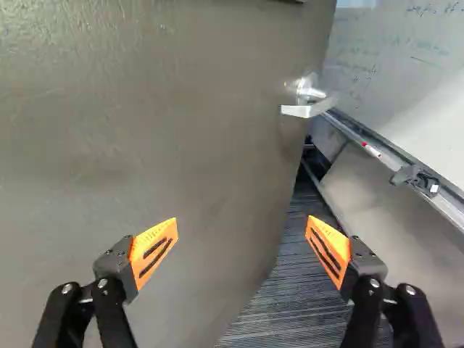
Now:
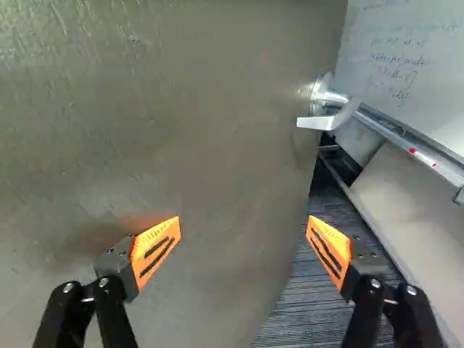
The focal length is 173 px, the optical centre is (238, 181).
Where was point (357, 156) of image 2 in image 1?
[328, 153]
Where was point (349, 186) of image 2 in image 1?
[319, 180]
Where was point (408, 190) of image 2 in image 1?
[364, 181]
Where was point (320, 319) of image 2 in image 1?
[286, 291]
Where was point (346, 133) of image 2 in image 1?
[320, 133]
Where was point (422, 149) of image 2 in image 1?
[371, 143]
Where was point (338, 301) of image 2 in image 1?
[302, 276]
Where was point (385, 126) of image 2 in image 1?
[345, 125]
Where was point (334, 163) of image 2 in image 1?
[309, 161]
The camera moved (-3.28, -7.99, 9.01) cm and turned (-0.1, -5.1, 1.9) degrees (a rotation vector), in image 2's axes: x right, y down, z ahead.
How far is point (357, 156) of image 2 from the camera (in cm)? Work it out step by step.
Match in image 1: (328, 153)
Lens distortion: small
Corrected for the turn = (328, 153) rotated by (0.1, 5.1, -1.9) degrees = (348, 148)
Disparity in x = 348 - 357 = -9 px, too small to triangulate
Depth by eye ~ 155.8 cm
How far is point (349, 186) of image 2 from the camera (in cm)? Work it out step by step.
Match in image 1: (319, 180)
Lens distortion: small
Corrected for the turn = (319, 180) rotated by (0.1, 5.1, -1.9) degrees = (339, 177)
Disparity in x = 339 - 349 = -10 px
Pixels from centre = 339 - 238 = 101 px
Depth = (focal length * move right - pixels from centre * move ahead) / disparity = (173 * (-3.28) - 101 * 9.01) / (-10) = (-567.44 - 910.01) / (-10) = -1477.45 / (-10) = 147.7 cm
